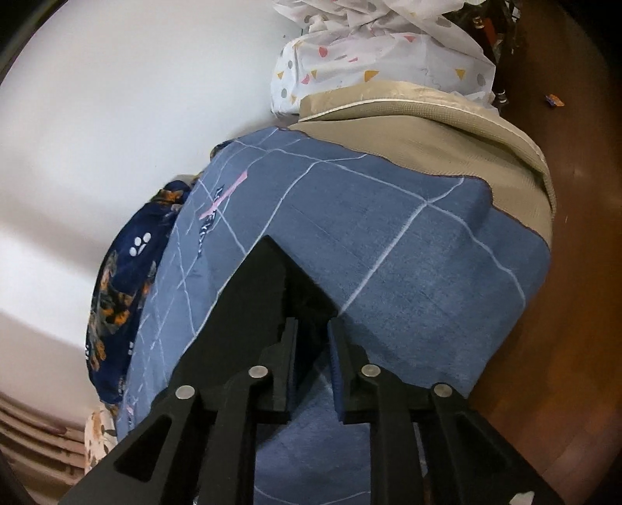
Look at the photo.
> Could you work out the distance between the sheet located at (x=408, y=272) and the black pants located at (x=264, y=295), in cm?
roughly 10.3 centimeters
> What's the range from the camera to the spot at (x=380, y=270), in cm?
roughly 13.8 centimeters
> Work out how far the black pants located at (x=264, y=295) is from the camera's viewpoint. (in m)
roughly 0.176 meters
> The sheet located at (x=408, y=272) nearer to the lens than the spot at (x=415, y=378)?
no
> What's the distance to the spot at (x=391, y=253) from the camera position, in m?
roughly 0.137 meters
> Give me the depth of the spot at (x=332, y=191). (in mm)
roughly 191 millimeters
